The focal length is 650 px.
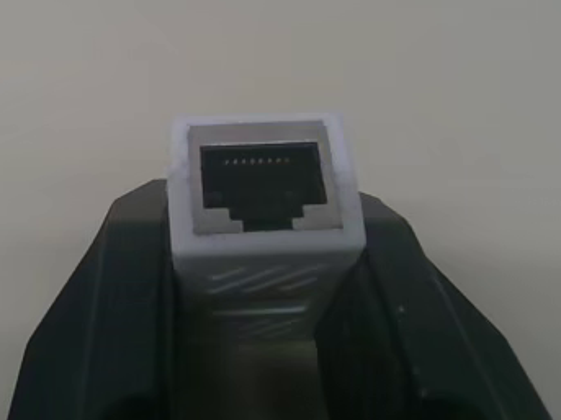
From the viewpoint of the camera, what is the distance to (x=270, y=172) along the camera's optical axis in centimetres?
7.3

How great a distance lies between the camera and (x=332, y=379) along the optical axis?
82 mm

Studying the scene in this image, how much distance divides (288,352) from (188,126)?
3.5 cm

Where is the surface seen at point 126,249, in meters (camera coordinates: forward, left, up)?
(0.071, 0.017, -0.004)

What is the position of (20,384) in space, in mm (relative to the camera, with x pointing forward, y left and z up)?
(58, 24, -16)

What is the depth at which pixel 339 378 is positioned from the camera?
8.0 cm

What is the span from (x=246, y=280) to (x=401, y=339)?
0.019 meters

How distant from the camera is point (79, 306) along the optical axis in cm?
6.4

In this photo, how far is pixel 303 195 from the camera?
7.3 centimetres

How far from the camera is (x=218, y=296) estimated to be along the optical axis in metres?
0.078

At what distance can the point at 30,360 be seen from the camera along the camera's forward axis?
2.34 inches

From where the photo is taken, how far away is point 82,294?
6.5cm

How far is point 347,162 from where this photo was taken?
7.6 cm

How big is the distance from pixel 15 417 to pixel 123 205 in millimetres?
29

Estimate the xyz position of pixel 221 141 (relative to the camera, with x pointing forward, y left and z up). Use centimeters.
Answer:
(7.5, 0.7, 0.8)
